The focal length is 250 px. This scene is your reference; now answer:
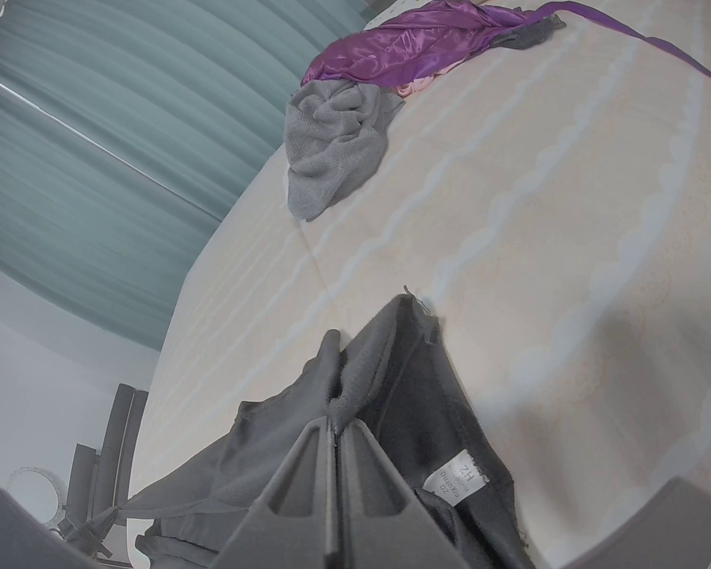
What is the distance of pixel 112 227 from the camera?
1204mm

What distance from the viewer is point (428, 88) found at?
299mm

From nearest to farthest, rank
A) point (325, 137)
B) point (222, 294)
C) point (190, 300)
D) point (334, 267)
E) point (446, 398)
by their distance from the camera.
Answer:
1. point (446, 398)
2. point (334, 267)
3. point (325, 137)
4. point (222, 294)
5. point (190, 300)

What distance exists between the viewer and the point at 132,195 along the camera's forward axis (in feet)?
3.77

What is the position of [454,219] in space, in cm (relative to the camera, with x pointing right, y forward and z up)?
(7.0, 16.8, 4.6)

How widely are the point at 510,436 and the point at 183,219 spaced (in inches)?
72.26

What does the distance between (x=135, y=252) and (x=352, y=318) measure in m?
2.00

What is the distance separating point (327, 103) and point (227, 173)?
1370 mm

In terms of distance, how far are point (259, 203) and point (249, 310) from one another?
444mm

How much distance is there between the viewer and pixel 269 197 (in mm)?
600

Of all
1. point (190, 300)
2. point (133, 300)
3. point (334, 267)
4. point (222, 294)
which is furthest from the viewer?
point (133, 300)

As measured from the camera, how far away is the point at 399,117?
309 millimetres

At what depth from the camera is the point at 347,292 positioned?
0.21m

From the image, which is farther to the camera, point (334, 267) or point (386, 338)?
point (334, 267)

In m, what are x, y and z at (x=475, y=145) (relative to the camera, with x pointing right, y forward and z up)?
(0.104, 0.186, 0.118)

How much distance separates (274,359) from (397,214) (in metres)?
0.18

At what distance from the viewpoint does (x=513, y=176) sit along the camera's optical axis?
0.15 m

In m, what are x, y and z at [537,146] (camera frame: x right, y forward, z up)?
(0.132, 0.143, 0.099)

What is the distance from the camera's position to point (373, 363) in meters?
0.12

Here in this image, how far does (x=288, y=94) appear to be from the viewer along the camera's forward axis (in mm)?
1148

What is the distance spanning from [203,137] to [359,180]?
1.42 m

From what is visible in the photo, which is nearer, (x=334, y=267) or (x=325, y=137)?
(x=334, y=267)

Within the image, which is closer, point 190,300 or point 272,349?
point 272,349
